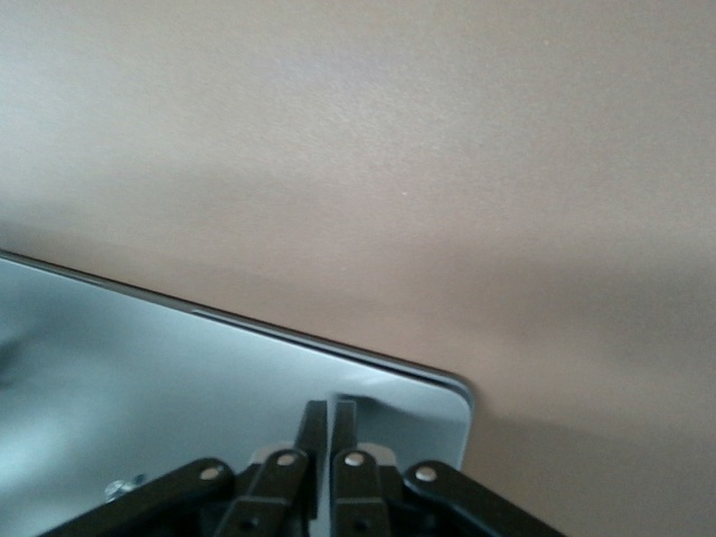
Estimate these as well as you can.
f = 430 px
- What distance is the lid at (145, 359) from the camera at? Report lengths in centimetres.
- Approximately 20.7 centimetres.
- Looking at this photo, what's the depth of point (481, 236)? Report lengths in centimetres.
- Looks like 16.1 centimetres.
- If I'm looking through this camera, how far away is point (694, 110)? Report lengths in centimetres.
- Roughly 13.7 centimetres from the viewpoint.
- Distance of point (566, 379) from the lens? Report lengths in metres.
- It's roughly 0.159 metres from the lens.
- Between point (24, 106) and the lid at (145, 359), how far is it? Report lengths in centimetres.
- About 14.2 centimetres.
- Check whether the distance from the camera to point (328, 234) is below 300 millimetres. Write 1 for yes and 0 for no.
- 1
